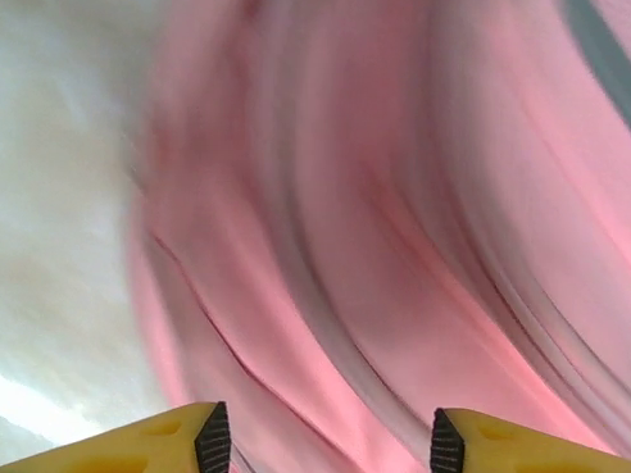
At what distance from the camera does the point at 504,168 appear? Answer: About 20.9 cm
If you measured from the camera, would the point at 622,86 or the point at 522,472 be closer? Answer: The point at 522,472
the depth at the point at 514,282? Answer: About 21.7 cm
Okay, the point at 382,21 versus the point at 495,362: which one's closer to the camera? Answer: The point at 382,21
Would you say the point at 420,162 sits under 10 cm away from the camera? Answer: No
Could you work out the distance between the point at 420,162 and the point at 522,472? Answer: About 15.0 cm
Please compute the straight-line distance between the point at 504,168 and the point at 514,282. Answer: About 5.0 cm
